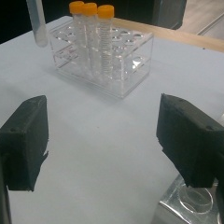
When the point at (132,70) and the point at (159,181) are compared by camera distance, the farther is the point at (132,70).
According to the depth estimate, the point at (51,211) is 0.194 meters from the camera.
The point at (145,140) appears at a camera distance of 0.257 meters.
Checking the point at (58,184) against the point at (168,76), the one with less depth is the point at (58,184).
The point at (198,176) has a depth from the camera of 0.082 meters.
